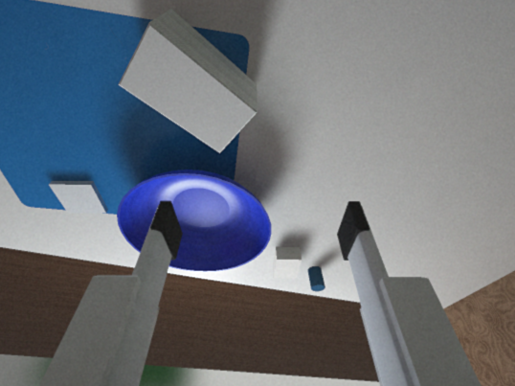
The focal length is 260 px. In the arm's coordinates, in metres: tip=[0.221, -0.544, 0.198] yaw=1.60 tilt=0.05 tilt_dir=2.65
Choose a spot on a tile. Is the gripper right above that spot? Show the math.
Tile: at (78, 196)
Going straight down, the gripper lands at: (255, 85)
Offset right in the image ≈ -0.239 m
Offset up in the image ≈ -0.141 m
Image right, in the arm's axes = (cos(yaw), sin(yaw)) = (cos(1.60), sin(1.60)) = (-0.029, 1.000)
Image up, in the arm's axes = (-sin(yaw), cos(yaw)) = (-1.000, -0.029)
Move = offset right × image right + offset up × image up = -0.239 × (-0.029, 1.000) + (-0.141) × (-1.000, -0.029) = (0.148, -0.235) m
Goal = tip + move = (0.221, -0.544) + (0.148, -0.235) = (0.369, -0.779) m
Length of the move = √(0.148² + (-0.235)²) = 0.278 m
Lined up (within 0.02 m)? 0.278 ≥ 0.02, so no
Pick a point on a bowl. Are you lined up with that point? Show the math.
Bowl: at (203, 218)
Going straight down, the gripper lands at: (255, 85)
Offset right in the image ≈ -0.080 m
Offset up in the image ≈ -0.193 m
Image right, in the arm's axes = (cos(yaw), sin(yaw)) = (cos(1.60), sin(1.60)) = (-0.029, 1.000)
Image up, in the arm's axes = (-sin(yaw), cos(yaw)) = (-1.000, -0.029)
Move = offset right × image right + offset up × image up = -0.080 × (-0.029, 1.000) + (-0.193) × (-1.000, -0.029) = (0.195, -0.074) m
Goal = tip + move = (0.221, -0.544) + (0.195, -0.074) = (0.416, -0.618) m
Length of the move = √(0.195² + (-0.074)²) = 0.209 m
Lined up (within 0.02 m)? 0.209 ≥ 0.02, so no
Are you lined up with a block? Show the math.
Block: at (190, 81)
Going straight down, the gripper lands at: (255, 85)
Offset right in the image ≈ -0.049 m
Offset up in the image ≈ 0.027 m
Image right, in the arm's axes = (cos(yaw), sin(yaw)) = (cos(1.60), sin(1.60)) = (-0.029, 1.000)
Image up, in the arm's axes = (-sin(yaw), cos(yaw)) = (-1.000, -0.029)
Move = offset right × image right + offset up × image up = -0.049 × (-0.029, 1.000) + 0.027 × (-1.000, -0.029) = (-0.026, -0.050) m
Goal = tip + move = (0.221, -0.544) + (-0.026, -0.050) = (0.195, -0.594) m
Length of the move = √((-0.026)² + (-0.050)²) = 0.056 m
Lined up (within 0.02 m)? 0.056 ≥ 0.02, so no
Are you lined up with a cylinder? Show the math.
Cylinder: at (316, 279)
Going straight down, the gripper lands at: (255, 85)
Offset right in the image ≈ 0.107 m
Offset up in the image ≈ -0.333 m
Image right, in the arm's axes = (cos(yaw), sin(yaw)) = (cos(1.60), sin(1.60)) = (-0.029, 1.000)
Image up, in the arm's axes = (-sin(yaw), cos(yaw)) = (-1.000, -0.029)
Move = offset right × image right + offset up × image up = 0.107 × (-0.029, 1.000) + (-0.333) × (-1.000, -0.029) = (0.330, 0.117) m
Goal = tip + move = (0.221, -0.544) + (0.330, 0.117) = (0.551, -0.427) m
Length of the move = √(0.330² + 0.117²) = 0.350 m
Lined up (within 0.02 m)? 0.350 ≥ 0.02, so no
